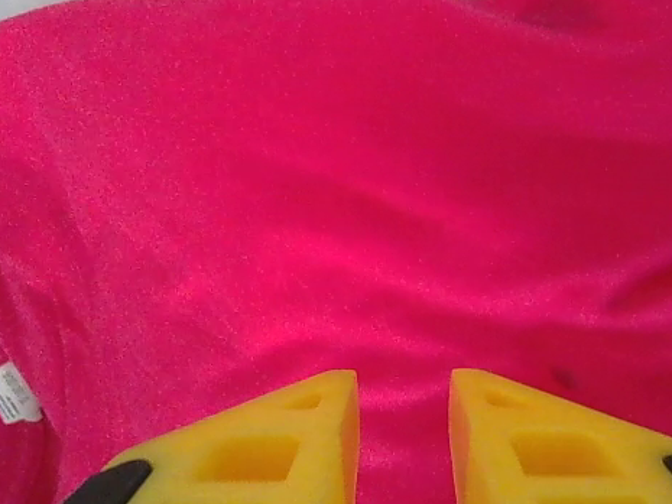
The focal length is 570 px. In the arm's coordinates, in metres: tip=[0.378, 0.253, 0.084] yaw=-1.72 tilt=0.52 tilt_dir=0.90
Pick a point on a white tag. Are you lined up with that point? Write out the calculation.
White tag: at (10, 393)
Spot straight below the gripper: (497, 289)
Gap right in the image ≈ -0.204 m
Gap up in the image ≈ -0.078 m
Image right, in the arm's axes = (cos(yaw), sin(yaw)) = (cos(-1.72), sin(-1.72)) = (-0.149, -0.989)
Image up, in the arm's axes = (-sin(yaw), cos(yaw)) = (0.989, -0.149)
Move = gap right × image right + gap up × image up = -0.204 × (-0.149, -0.989) + (-0.078) × (0.989, -0.149) = (-0.047, 0.213) m
Goal = tip + move = (0.378, 0.253) + (-0.047, 0.213) = (0.331, 0.466) m
Distance to move = √((-0.047)² + 0.213²) = 0.218 m
Lined up (within 0.02 m)? 0.218 ≥ 0.02, so no
